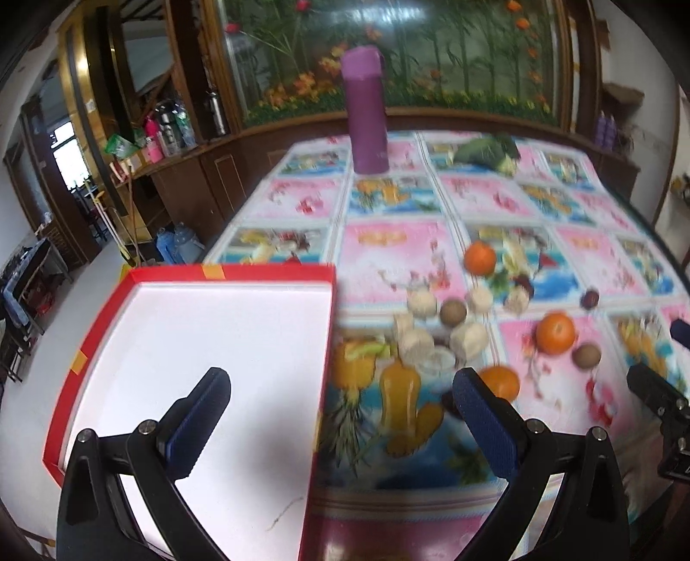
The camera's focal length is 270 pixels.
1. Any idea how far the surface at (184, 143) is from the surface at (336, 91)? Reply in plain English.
About 972 millimetres.
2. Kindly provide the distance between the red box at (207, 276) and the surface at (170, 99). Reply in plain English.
I'd say 1834 millimetres.
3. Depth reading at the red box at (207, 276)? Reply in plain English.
Depth: 254 millimetres.
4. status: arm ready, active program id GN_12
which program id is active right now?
GN_12
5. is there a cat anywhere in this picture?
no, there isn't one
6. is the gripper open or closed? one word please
open
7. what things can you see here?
a white board or tray with a red border, a purple bottle, some orange fruits, small brown and cream pieces, and something leafy green on a table with a colourful patterned cloth.
